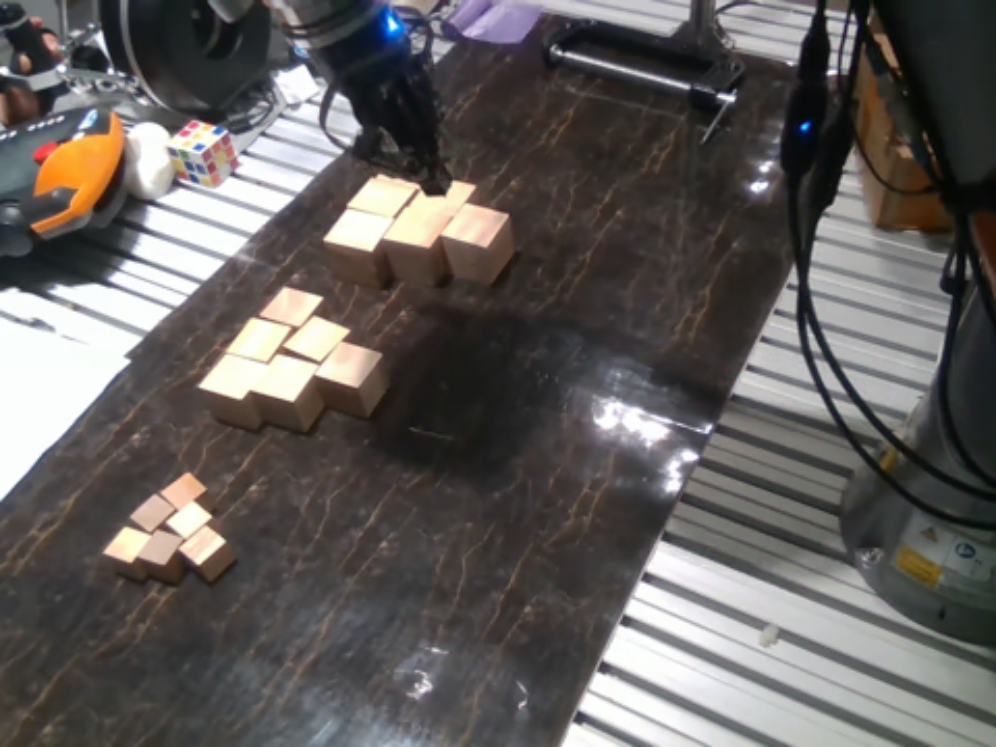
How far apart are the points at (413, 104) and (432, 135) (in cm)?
3.7
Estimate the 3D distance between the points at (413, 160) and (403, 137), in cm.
2.0
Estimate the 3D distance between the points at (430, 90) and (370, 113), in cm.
8.9
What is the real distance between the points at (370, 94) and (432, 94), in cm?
8.7
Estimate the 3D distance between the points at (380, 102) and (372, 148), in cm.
3.9
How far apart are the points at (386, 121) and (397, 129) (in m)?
0.016
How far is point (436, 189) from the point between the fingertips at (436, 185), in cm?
1.5
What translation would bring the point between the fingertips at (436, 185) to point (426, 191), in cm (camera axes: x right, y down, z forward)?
-0.7, 0.8, -1.6
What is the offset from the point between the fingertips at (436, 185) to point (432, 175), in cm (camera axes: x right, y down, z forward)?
0.0, -0.4, -2.5
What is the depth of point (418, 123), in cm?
80.1
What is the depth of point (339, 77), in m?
0.724
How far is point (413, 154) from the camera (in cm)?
79.6
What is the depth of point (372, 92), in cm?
74.0
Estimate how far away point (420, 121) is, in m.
0.798
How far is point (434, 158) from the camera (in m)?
0.828
